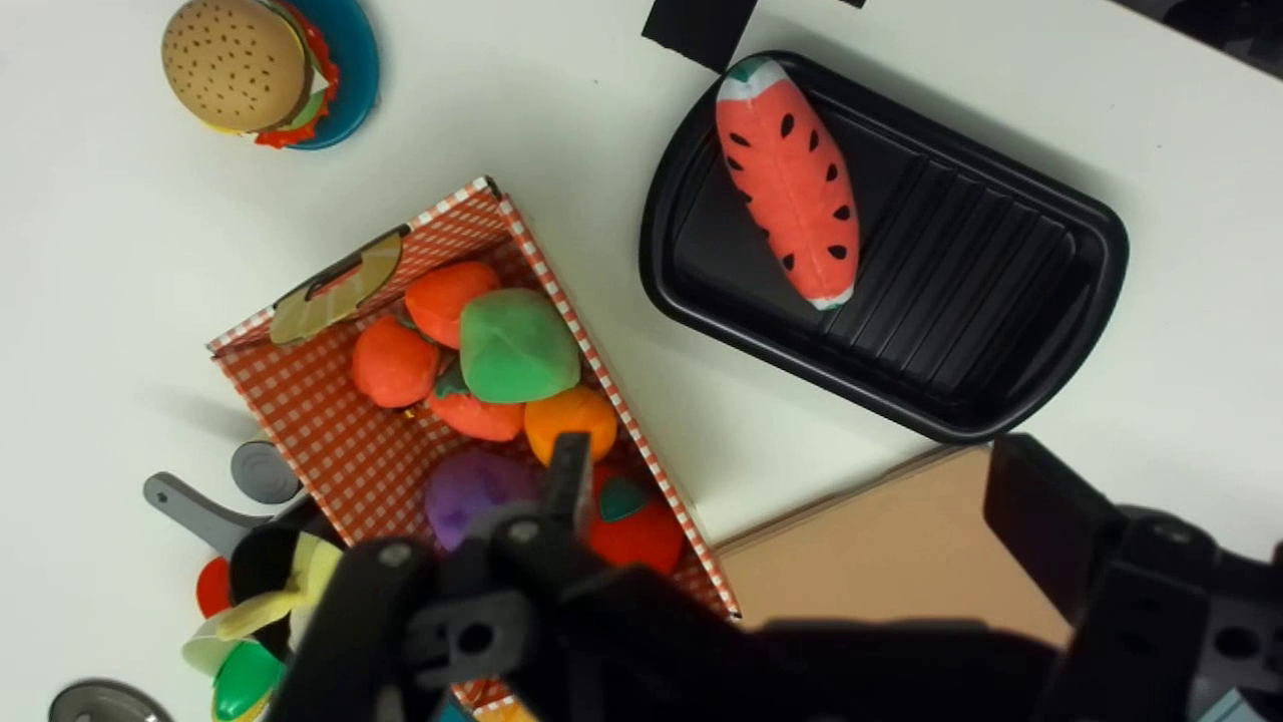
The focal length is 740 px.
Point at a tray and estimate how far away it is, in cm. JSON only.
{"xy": [962, 271], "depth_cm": 42.0}
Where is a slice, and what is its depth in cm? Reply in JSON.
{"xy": [792, 190], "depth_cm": 36.5}
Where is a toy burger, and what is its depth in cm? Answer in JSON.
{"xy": [240, 65], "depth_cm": 36.1}
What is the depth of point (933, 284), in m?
0.42
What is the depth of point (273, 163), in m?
0.44
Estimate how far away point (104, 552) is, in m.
0.55
